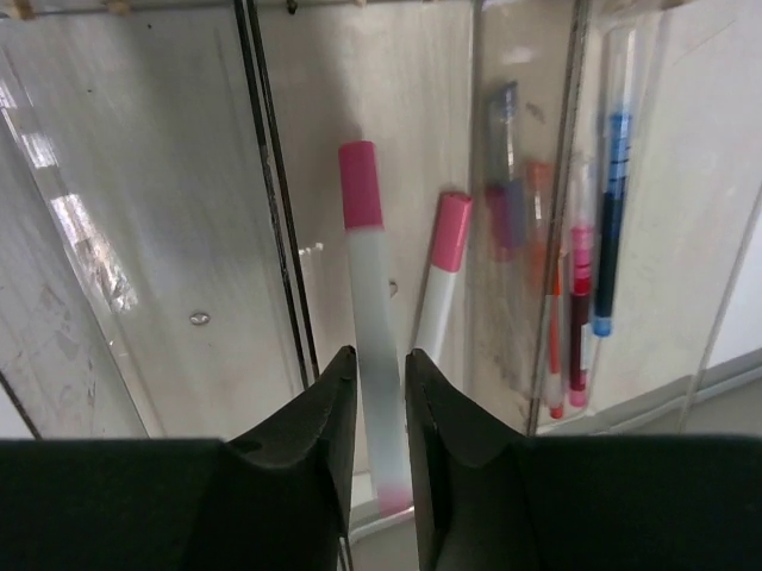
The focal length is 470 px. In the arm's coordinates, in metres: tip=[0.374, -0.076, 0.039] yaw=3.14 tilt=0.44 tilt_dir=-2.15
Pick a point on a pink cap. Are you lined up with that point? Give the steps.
Pink cap: at (361, 199)
Where the gripper would land: (380, 359)
Offset right in the image ~ -0.002 m
Offset up in the image ~ 0.048 m
Image right, in the arm's axes = (cos(yaw), sin(yaw)) = (cos(3.14), sin(3.14)) = (-1.000, 0.002)
Image up, in the arm's axes = (-sin(yaw), cos(yaw)) = (-0.002, -1.000)
Move = offset right * image right + offset up * image up = -0.002 * (-1.000, 0.002) + 0.048 * (-0.002, -1.000) = (0.002, -0.048) m
New position = tip + move = (0.374, -0.076) + (0.002, -0.048) = (0.376, -0.124) m
Length of the move = sqrt(0.002**2 + (-0.048)**2) = 0.048 m
Lined up (within 0.02 m)? 0.048 >= 0.02, so no
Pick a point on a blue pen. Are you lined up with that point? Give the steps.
Blue pen: at (620, 41)
Where the gripper would land: (380, 359)
Offset right in the image ~ 0.110 m
Offset up in the image ~ 0.089 m
Image right, in the arm's axes = (cos(yaw), sin(yaw)) = (cos(3.14), sin(3.14)) = (-1.000, 0.002)
Image up, in the arm's axes = (-sin(yaw), cos(yaw)) = (-0.002, -1.000)
Move = offset right * image right + offset up * image up = 0.110 * (-1.000, 0.002) + 0.089 * (-0.002, -1.000) = (-0.110, -0.089) m
New position = tip + move = (0.374, -0.076) + (-0.110, -0.089) = (0.264, -0.165) m
Length of the move = sqrt((-0.110)**2 + (-0.089)**2) = 0.141 m
Lined up (within 0.02 m)? 0.141 >= 0.02, so no
